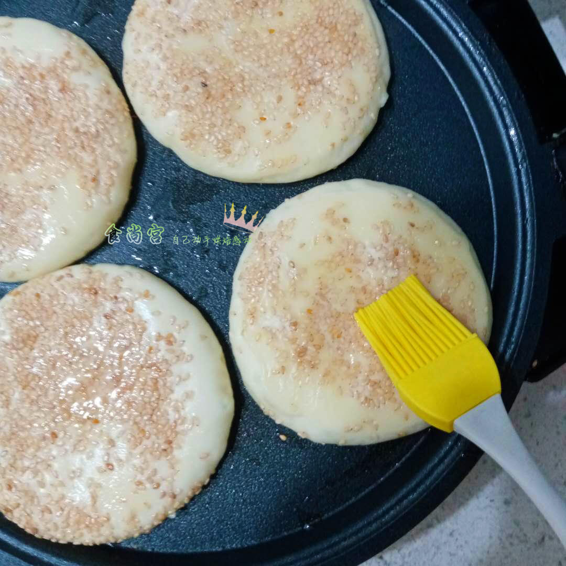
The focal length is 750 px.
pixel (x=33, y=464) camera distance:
326 millimeters
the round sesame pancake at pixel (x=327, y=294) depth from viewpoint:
327 millimeters
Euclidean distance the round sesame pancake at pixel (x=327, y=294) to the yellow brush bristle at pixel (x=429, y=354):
52 millimeters
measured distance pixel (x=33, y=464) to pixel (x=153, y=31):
201 millimeters
